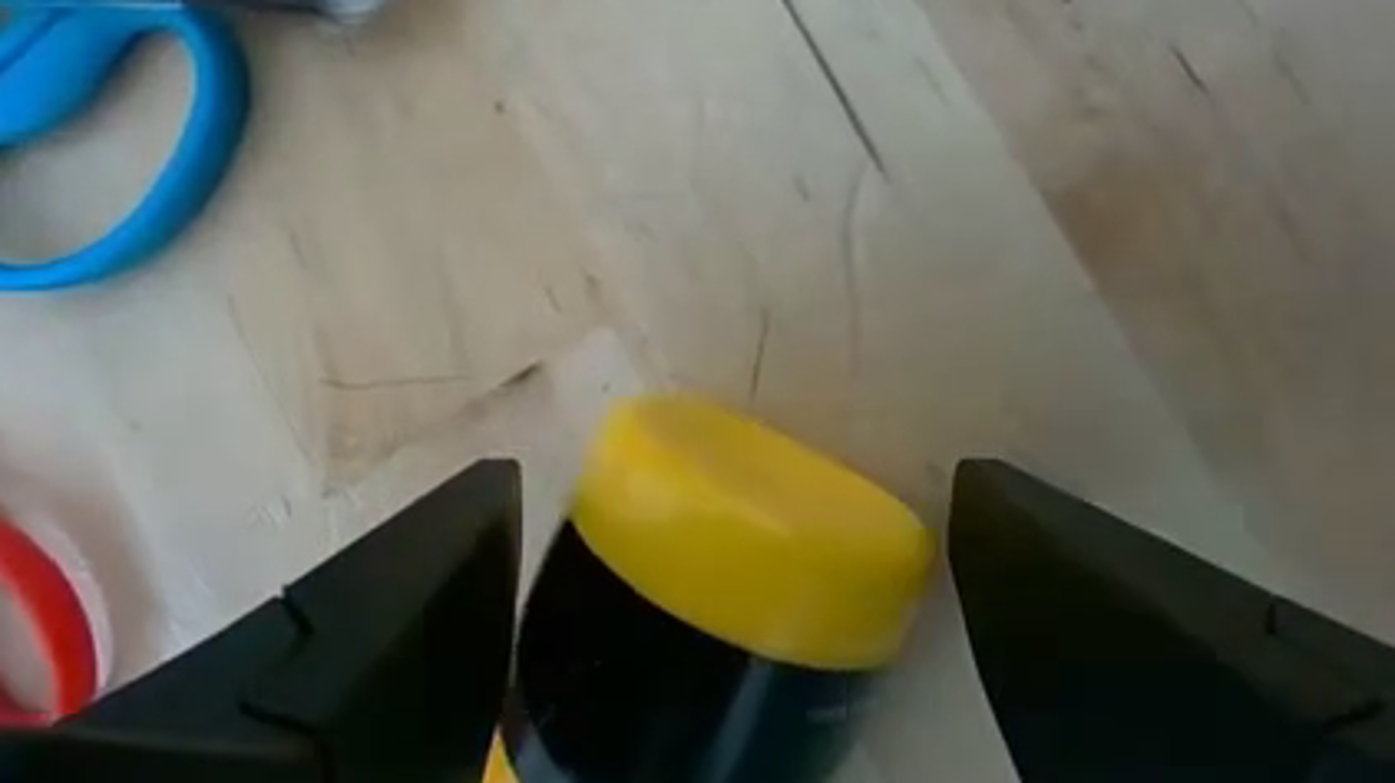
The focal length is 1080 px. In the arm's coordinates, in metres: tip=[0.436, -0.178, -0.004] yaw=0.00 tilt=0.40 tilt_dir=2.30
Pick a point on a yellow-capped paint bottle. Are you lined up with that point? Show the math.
Yellow-capped paint bottle: at (715, 602)
Spot straight below the gripper: (743, 500)
Gap right in the picture ≈ 0.001 m
Gap up in the picture ≈ -0.004 m
Picture right, in the arm's axes = (cos(yaw), sin(yaw)) = (cos(0.00), sin(0.00)) = (1.000, 0.000)
Picture up, in the arm's axes = (-sin(yaw), cos(yaw)) = (0.000, 1.000)
Move = gap right × picture right + gap up × picture up = 0.001 × (1.000, 0.000) + (-0.004) × (0.000, 1.000) = (0.001, -0.004) m
Goal = tip + move = (0.436, -0.178) + (0.001, -0.004) = (0.437, -0.182) m
Distance to move = √(0.001² + (-0.004)²) = 0.004 m
Lined up (within 0.02 m)? 0.004 < 0.02, so yes
